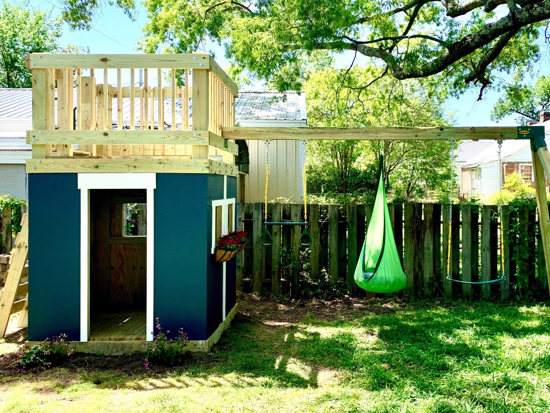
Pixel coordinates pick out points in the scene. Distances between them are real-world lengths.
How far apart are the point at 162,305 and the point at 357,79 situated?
8.49 meters

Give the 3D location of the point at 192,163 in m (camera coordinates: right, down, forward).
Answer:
(-0.75, -0.39, 4.40)

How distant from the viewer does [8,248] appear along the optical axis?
6791 mm

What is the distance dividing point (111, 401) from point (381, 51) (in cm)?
658

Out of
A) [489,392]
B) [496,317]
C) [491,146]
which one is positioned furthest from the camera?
[491,146]

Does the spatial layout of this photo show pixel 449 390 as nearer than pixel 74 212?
Yes

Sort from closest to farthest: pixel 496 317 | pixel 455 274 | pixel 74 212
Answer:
1. pixel 74 212
2. pixel 496 317
3. pixel 455 274

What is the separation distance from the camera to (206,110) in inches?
174

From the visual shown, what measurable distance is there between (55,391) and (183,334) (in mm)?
1099

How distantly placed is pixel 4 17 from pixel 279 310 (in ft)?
89.5

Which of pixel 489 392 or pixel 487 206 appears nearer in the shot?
pixel 489 392

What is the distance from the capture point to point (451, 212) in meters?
6.46

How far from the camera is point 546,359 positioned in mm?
3838

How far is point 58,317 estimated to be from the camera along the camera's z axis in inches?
179

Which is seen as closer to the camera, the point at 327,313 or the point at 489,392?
the point at 489,392

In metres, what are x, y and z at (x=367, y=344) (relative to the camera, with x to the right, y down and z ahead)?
(0.93, 1.37, 4.66)

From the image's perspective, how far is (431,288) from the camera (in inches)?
259

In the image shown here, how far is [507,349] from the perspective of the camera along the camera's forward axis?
13.7 ft

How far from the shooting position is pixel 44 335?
14.9ft

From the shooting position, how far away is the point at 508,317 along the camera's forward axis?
5432 mm

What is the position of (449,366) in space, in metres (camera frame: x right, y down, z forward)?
(1.45, 1.33, 3.85)

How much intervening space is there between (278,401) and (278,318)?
2.61 metres

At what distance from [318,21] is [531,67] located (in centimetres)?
562
